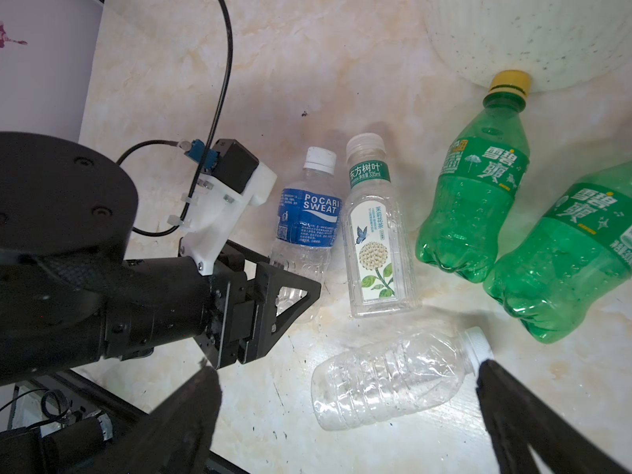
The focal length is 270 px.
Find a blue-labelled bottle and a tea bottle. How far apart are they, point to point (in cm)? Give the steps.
Blue-labelled bottle: pixel (308, 217), depth ~ 24.4 cm
Tea bottle: pixel (376, 246), depth ~ 22.1 cm
Difference in the image plane ~ 6.4 cm
Depth difference = 24.4 - 22.1 = 2.3 cm
Total distance = sqrt(difference in the image plane**2 + depth difference**2) = sqrt(6.4**2 + 2.3**2) = 6.8 cm
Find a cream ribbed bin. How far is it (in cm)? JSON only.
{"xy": [555, 40], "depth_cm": 18.0}
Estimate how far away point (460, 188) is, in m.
0.203
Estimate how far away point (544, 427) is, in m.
0.064
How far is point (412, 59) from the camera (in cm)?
29.1
